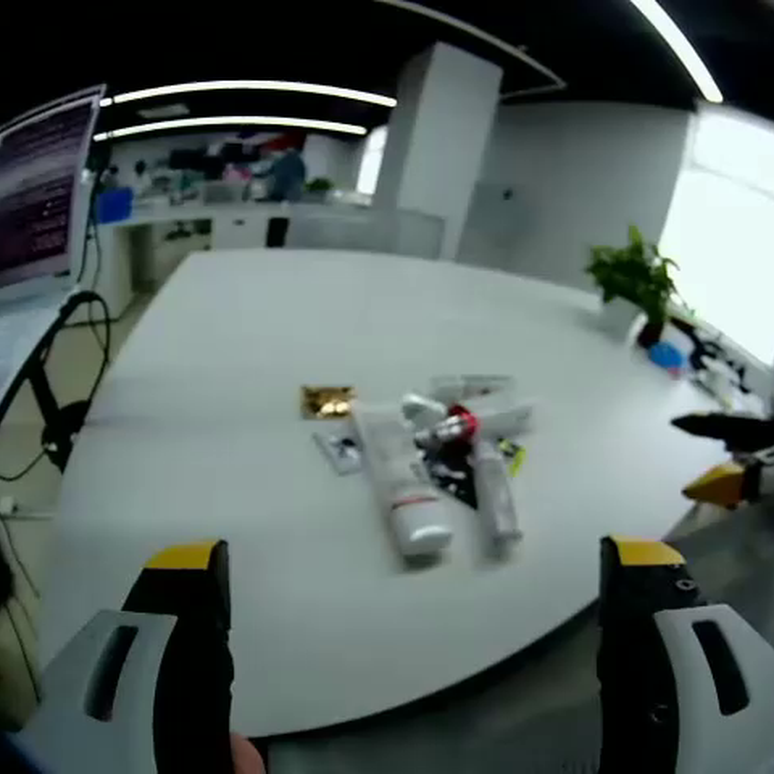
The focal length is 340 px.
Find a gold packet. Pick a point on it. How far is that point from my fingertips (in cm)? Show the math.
Where the fingertips would meet: at (397, 528), depth ~ 12.4 cm
Gold packet: at (318, 402), depth ~ 37.9 cm
Ahead = object depth - fingertip depth = 37.9 - 12.4 = 25.5 cm
Right of the fingertips ~ -9.4 cm
Down from the fingertips ~ -4.4 cm
Total distance = sqrt(ahead**2 + right**2 + down**2) = sqrt(25.5**2 + (-9.4)**2 + (-4.4)**2) = 27.5 cm
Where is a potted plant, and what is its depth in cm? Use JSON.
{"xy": [631, 274], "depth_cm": 89.7}
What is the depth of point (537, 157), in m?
2.42
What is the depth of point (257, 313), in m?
0.55
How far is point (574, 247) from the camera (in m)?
2.38
